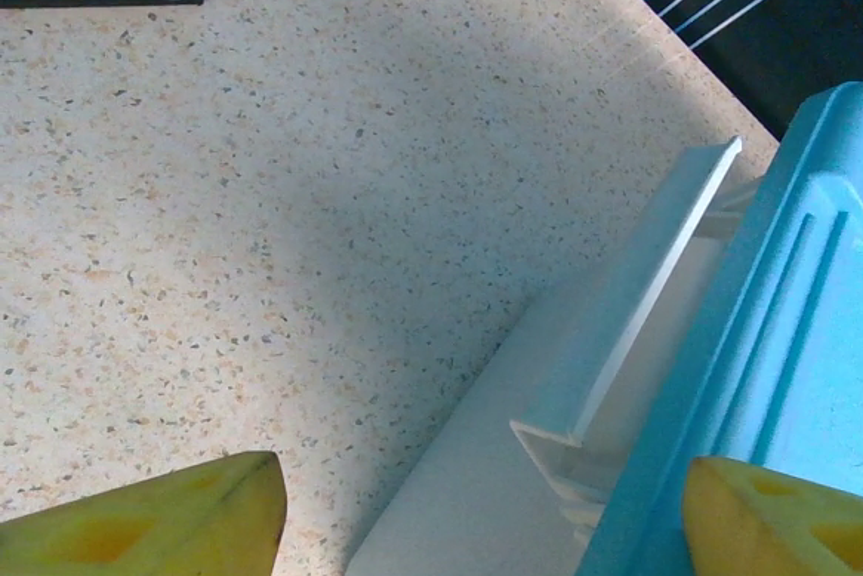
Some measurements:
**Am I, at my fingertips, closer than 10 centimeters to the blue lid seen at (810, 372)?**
yes

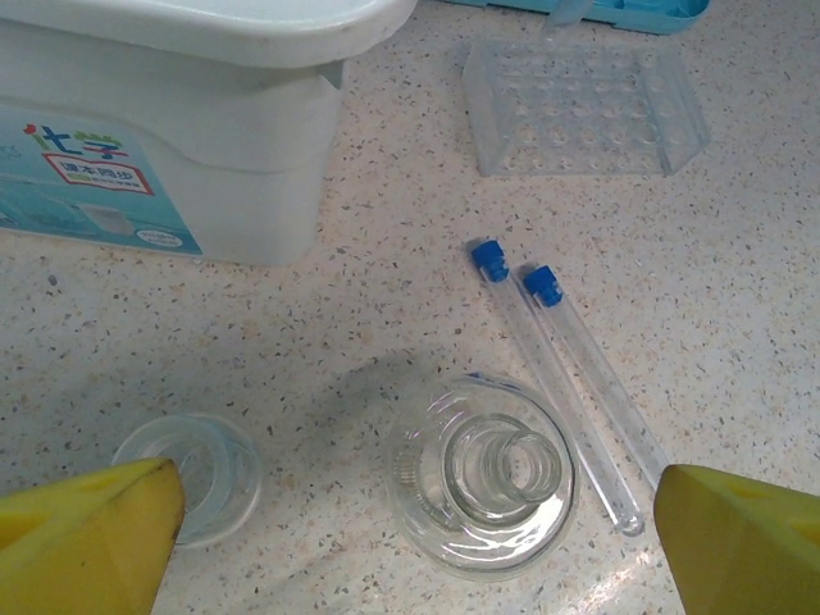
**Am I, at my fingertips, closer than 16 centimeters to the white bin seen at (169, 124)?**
yes

